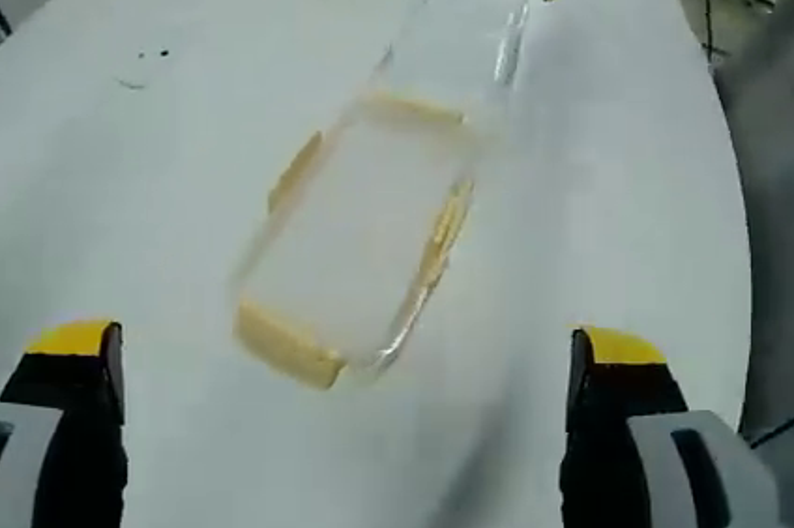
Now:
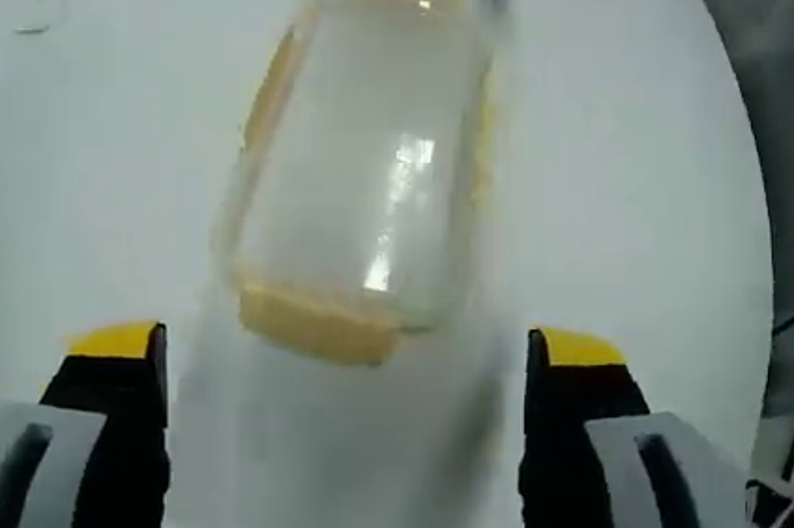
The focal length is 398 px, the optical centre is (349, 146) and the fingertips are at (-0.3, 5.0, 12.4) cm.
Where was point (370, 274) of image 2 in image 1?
[335, 317]
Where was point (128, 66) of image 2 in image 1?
[198, 129]
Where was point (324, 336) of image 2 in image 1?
[289, 353]
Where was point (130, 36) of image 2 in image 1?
[205, 105]
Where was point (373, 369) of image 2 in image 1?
[326, 391]
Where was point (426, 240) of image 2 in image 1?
[385, 301]
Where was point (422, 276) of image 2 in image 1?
[373, 325]
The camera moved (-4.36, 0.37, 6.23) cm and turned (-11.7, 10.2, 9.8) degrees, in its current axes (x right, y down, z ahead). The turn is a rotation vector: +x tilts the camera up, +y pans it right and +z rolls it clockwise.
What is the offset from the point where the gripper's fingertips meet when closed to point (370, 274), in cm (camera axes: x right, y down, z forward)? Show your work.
Match in image 1: (335, 317)
Lens distortion: small
Corrected for the turn = (335, 317) rotated by (11.7, -10.2, -9.8) degrees = (288, 235)
Disparity in x = 288 - 370 = -82 px
Pixels from centre = 288 - 349 = -61 px
Depth = (focal length · move right - pixels from centre · move ahead) / disparity = (398 · (-4.36) - (-61) · 6.23) / (-82) = (-1735.28 - (-380.03)) / (-82) = -1355.25 / (-82) = 16.5 cm
Right of the camera ≈ 0.9 cm
Down from the camera ≈ 5.5 cm
From the fingertips = (right, down, depth) - fingertips = (0.9, 5.5, 16.5) - (-0.3, 5.0, 12.4) = (1.2, 0.5, 4.1) cm
If I closed now, would that point be between the fingertips? no
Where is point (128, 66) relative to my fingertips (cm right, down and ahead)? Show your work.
Match in image 1: (198, 129)
Lens distortion: too large to triangulate
Estimated depth ≈ 22.5 cm
Right of the camera ≈ -14.3 cm
Down from the camera ≈ -5.2 cm
From the fingertips = (right, down, depth) - fingertips = (-14.3, -5.2, 22.5) - (-0.3, 5.0, 12.4) = (-14.0, -10.2, 10.1) cm
If I closed now, would that point be between the fingertips? no
